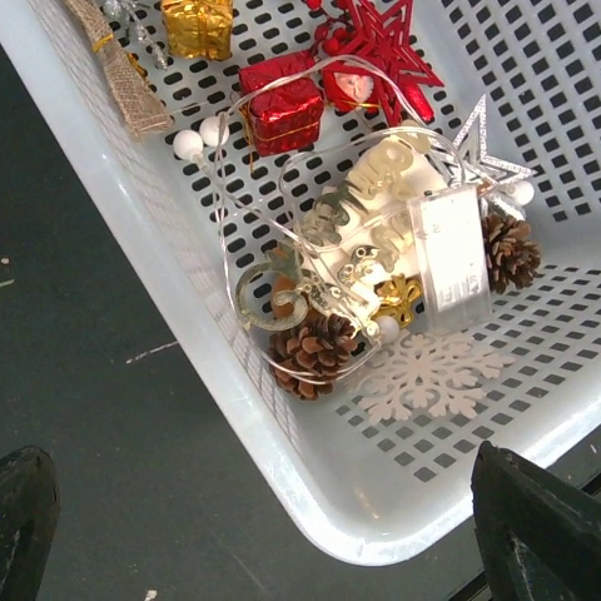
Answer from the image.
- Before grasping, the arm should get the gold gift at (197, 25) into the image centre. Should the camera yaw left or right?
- left
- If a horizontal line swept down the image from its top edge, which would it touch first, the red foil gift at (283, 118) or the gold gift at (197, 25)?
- the gold gift
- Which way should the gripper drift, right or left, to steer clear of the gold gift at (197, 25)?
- right
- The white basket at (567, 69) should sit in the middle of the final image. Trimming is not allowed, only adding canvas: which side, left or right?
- right
